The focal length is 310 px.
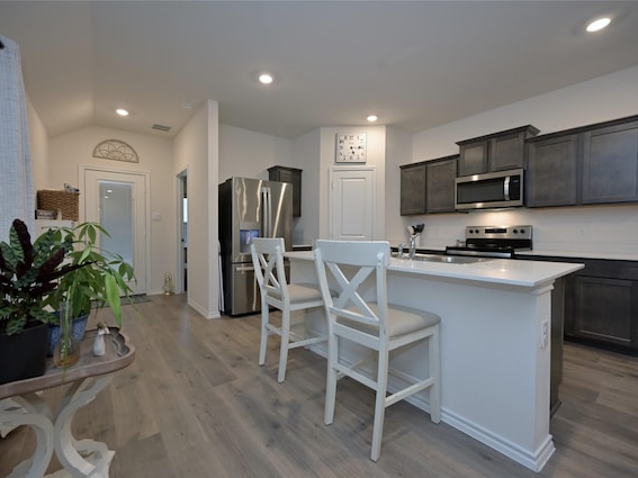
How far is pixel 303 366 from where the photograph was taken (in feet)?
8.12

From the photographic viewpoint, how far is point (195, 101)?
3.75 meters

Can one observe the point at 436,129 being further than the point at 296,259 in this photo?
Yes

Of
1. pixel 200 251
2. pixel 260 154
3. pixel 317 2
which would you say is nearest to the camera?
pixel 317 2

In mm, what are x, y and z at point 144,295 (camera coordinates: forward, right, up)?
(5017, -2905, -936)

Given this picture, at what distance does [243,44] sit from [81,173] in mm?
3512

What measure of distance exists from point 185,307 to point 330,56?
12.0 feet

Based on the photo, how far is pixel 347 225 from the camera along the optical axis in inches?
182

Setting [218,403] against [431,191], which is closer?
[218,403]

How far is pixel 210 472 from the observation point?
4.52 ft

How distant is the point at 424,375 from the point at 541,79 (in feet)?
10.8

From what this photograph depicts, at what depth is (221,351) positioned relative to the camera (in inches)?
108

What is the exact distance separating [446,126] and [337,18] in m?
2.87

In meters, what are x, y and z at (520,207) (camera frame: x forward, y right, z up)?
(3.64, 2.36, 0.37)

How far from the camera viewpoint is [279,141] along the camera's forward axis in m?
5.21

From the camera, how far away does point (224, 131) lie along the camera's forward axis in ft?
15.3

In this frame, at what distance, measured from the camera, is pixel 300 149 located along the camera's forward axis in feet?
16.7

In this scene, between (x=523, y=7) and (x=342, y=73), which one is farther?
(x=342, y=73)

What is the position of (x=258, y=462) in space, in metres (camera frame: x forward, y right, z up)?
(1.44, -0.29, -1.06)

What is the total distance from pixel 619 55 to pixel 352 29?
98.2 inches

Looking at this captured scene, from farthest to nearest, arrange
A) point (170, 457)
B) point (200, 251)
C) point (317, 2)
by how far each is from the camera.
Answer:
1. point (200, 251)
2. point (317, 2)
3. point (170, 457)

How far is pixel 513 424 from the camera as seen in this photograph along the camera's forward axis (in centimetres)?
149

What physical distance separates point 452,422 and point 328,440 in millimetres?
714
